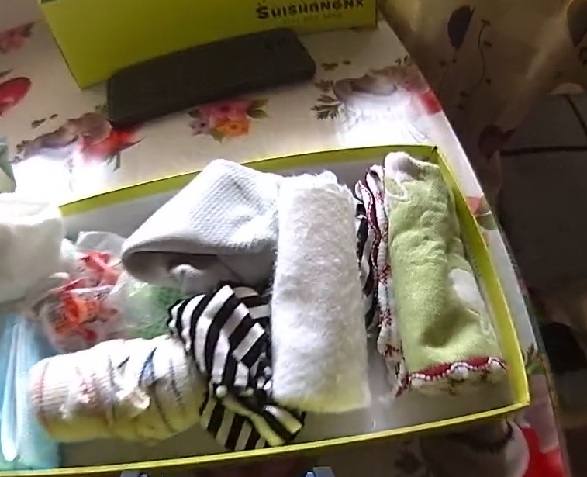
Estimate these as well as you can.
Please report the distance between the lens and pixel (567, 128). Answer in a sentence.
The distance between the lens and pixel (567, 128) is 51.7 cm.
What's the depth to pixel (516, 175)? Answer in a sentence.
Seen from the camera, pixel (516, 175) lies at a depth of 50.9 cm.
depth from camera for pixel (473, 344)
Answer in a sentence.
Pixel (473, 344) appears at a camera distance of 19.2 cm.
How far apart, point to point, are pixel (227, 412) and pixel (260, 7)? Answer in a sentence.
The vector from pixel (227, 412) to pixel (260, 7) has a length of 33.2 cm.
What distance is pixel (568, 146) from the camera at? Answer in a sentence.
The camera sees pixel (568, 146) at a depth of 50.8 cm.
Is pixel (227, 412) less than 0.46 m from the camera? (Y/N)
Y
